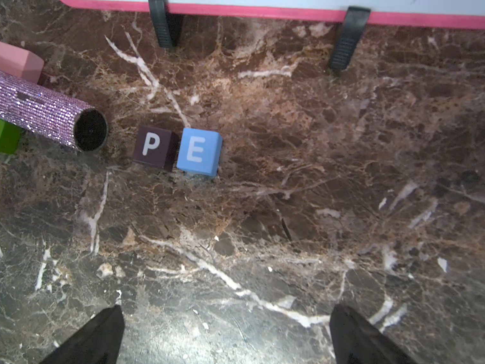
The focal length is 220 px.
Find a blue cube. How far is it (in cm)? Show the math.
Position in the image: (201, 143)
Endpoints: (195, 173), (203, 130)
Size in pixels = √((203 − 195)² + (173 − 130)²) = 44 px
Actual size ≈ 3.2 cm
Depth = focal length × actual size / size in pixels = 220 × 3.2 / 44 = 16.0 cm
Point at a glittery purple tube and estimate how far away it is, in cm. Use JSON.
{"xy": [39, 109], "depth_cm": 17.3}
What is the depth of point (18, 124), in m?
0.187
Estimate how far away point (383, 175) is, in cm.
15.2
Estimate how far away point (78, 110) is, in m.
0.171
